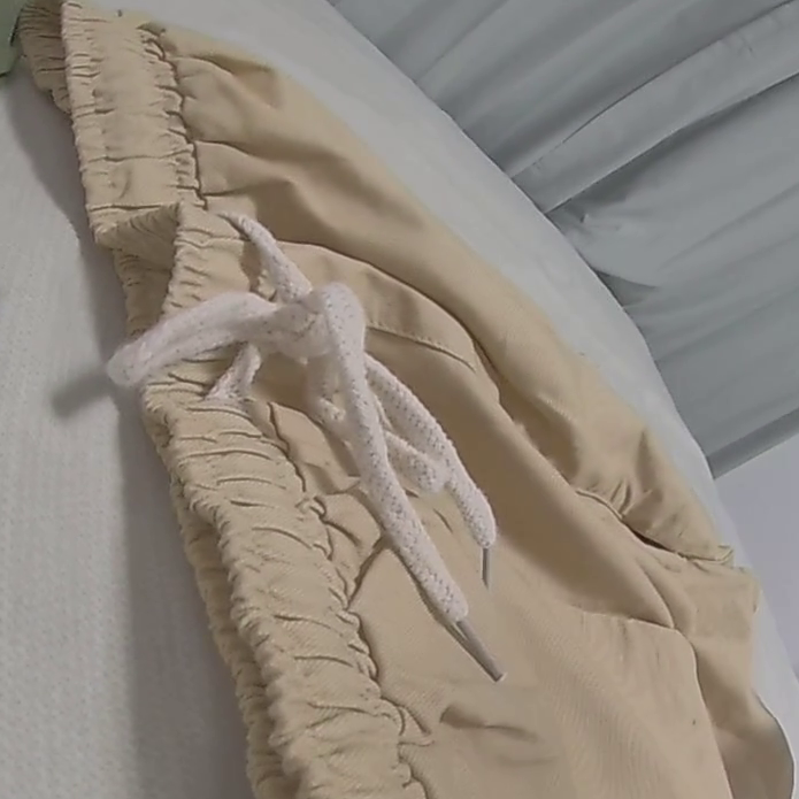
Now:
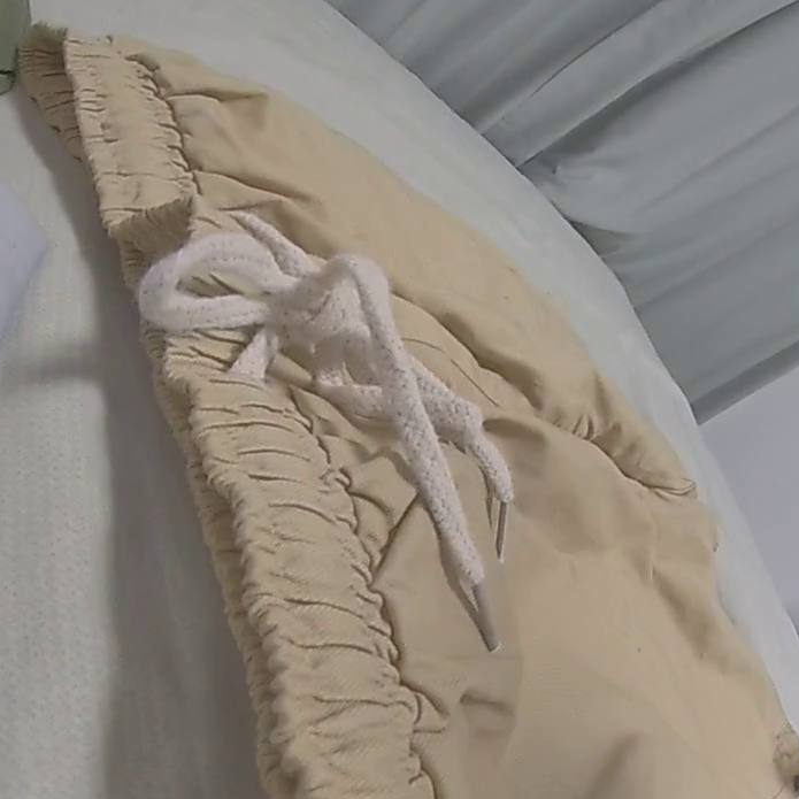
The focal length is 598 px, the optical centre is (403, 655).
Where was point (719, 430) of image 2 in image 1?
[733, 485]
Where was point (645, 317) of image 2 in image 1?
[665, 370]
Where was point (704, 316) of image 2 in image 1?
[724, 371]
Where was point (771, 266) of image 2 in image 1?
[794, 323]
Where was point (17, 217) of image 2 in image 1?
out of view
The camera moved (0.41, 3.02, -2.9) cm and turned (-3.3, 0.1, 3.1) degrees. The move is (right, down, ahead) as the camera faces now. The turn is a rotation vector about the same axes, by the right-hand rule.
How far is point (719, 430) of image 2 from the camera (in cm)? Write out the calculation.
In image 1: (733, 485)
Lens distortion: too large to triangulate
Estimated depth ≈ 197.9 cm
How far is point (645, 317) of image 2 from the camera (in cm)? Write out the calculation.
In image 1: (665, 370)
Lens distortion: too large to triangulate
Estimated depth ≈ 159.0 cm
